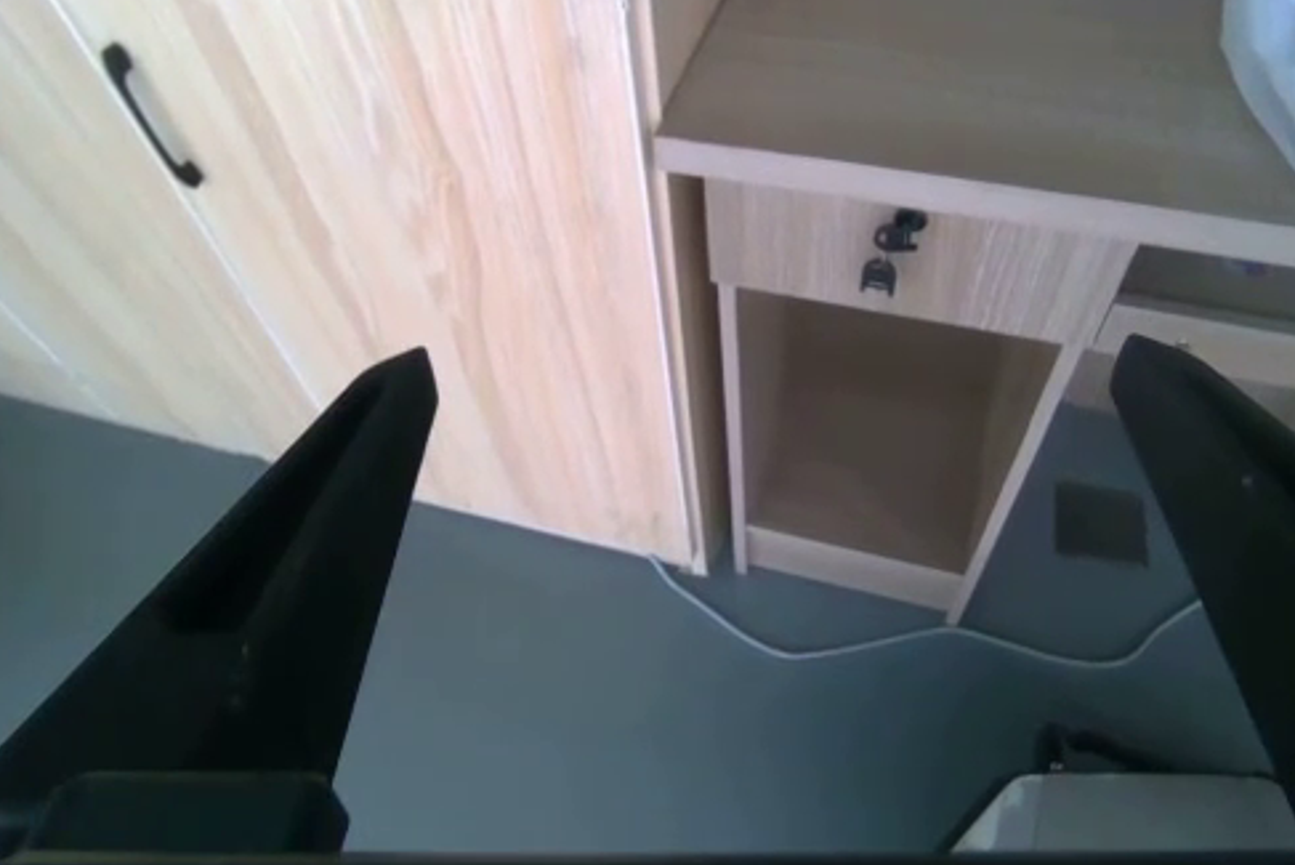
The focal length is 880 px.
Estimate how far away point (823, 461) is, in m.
1.111
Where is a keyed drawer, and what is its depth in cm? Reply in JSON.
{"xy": [993, 275], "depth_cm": 62.2}
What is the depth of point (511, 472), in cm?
100.6
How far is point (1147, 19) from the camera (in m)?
0.650
